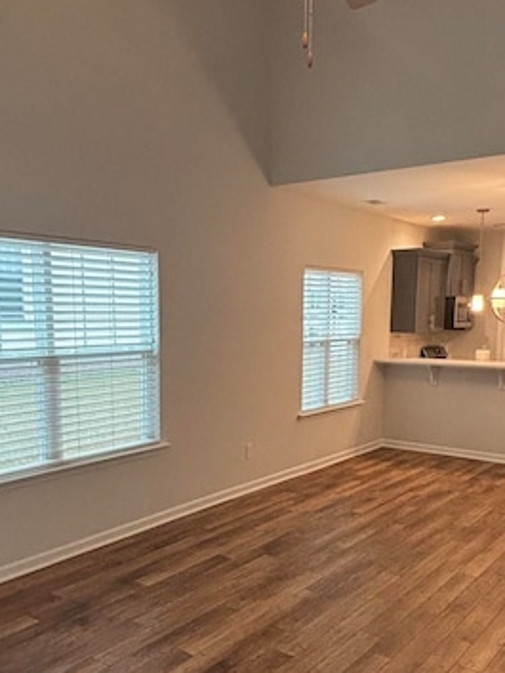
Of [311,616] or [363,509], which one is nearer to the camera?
[311,616]

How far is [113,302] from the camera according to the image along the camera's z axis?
4.43 meters

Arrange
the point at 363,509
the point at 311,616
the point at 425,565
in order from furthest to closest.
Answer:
the point at 363,509, the point at 425,565, the point at 311,616

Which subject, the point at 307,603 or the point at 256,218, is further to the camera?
the point at 256,218

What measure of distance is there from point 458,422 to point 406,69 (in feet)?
12.4

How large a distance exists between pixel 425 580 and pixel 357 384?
11.5ft

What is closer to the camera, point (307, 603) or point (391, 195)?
point (307, 603)

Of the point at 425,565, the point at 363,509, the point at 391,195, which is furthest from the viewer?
the point at 391,195

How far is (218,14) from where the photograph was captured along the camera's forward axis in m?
5.20

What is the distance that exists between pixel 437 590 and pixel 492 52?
346 cm

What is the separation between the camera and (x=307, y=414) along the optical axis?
631cm

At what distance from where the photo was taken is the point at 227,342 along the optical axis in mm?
5327

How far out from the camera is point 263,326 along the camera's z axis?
225 inches

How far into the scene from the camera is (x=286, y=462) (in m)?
6.07

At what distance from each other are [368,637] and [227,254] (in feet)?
10.4

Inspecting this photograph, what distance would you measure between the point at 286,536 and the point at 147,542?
3.22ft

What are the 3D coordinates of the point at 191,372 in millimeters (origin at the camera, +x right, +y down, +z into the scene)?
(-468, 311, 5000)

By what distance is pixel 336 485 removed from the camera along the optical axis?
5.89 m

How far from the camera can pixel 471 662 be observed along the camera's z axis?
112 inches

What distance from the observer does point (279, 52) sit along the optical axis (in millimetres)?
5737

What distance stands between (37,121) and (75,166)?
326mm

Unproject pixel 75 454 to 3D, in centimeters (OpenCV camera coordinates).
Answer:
(-116, 80, 420)

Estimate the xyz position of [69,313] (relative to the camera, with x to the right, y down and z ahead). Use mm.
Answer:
(-1153, -114, 4150)
